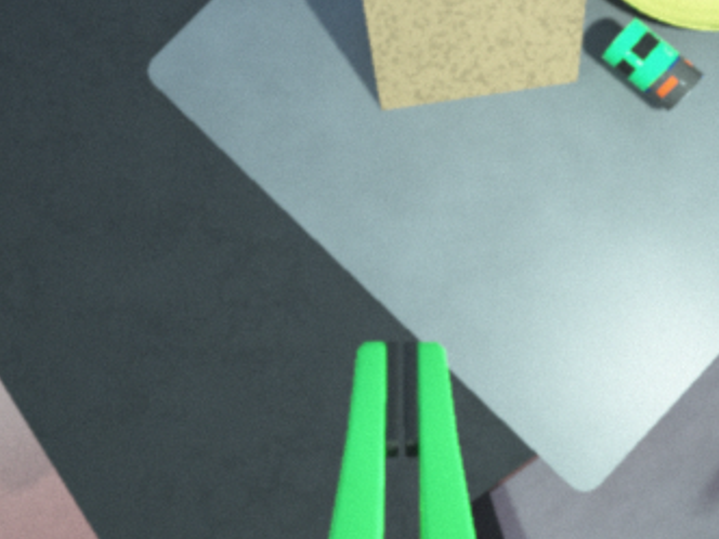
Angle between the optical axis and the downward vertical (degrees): 6 deg
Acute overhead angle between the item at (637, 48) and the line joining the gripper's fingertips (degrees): 42 deg
